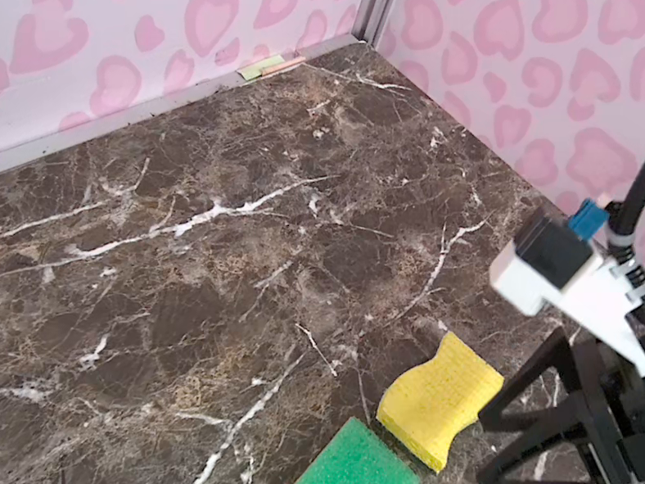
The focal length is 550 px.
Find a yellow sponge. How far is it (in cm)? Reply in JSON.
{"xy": [433, 402], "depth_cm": 44.1}
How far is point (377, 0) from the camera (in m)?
0.767
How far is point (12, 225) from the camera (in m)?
0.423
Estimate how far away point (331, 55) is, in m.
0.711
